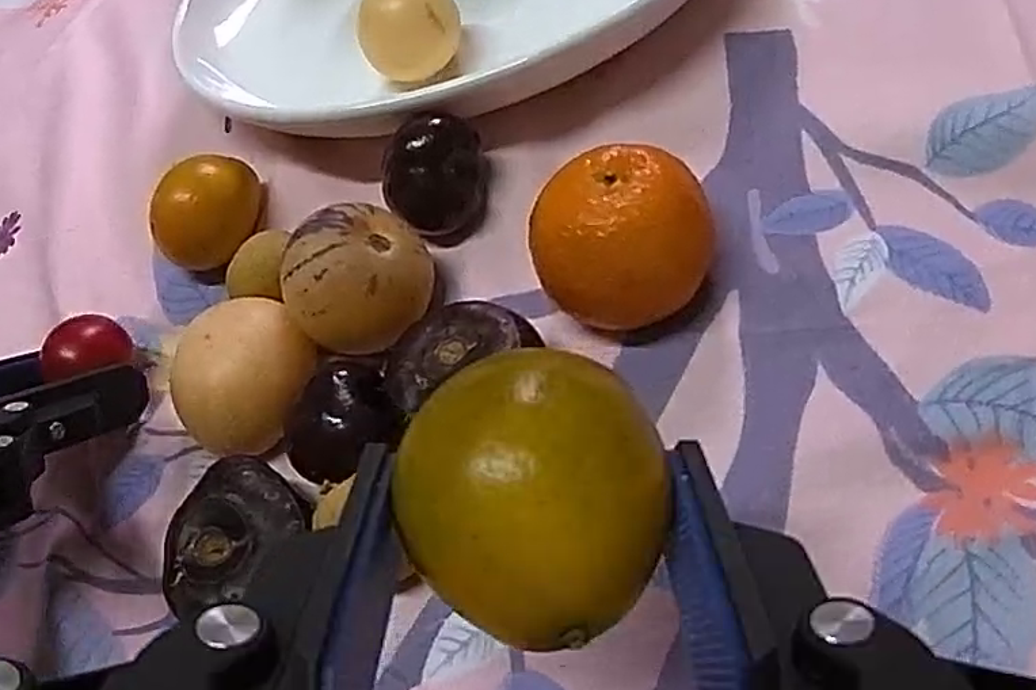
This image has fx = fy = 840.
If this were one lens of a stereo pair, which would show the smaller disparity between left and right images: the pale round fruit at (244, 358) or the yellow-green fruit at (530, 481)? the pale round fruit
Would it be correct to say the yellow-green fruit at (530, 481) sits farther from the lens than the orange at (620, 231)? no
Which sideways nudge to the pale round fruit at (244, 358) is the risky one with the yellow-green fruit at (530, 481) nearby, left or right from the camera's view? right
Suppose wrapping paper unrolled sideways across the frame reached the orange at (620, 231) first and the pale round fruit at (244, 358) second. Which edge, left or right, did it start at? right
